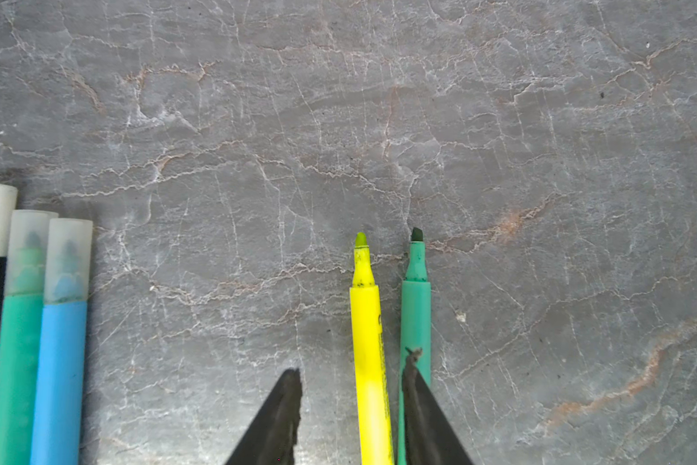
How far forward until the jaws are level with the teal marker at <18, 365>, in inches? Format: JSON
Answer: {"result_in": 1}
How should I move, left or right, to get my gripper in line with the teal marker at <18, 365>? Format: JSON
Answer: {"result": "left"}
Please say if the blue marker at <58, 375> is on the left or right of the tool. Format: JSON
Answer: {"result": "left"}
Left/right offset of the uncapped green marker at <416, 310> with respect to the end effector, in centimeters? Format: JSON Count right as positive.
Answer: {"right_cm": 4}
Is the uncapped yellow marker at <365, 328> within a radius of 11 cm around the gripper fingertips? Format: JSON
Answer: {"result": true}
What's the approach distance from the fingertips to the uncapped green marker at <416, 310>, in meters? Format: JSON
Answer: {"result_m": 0.05}
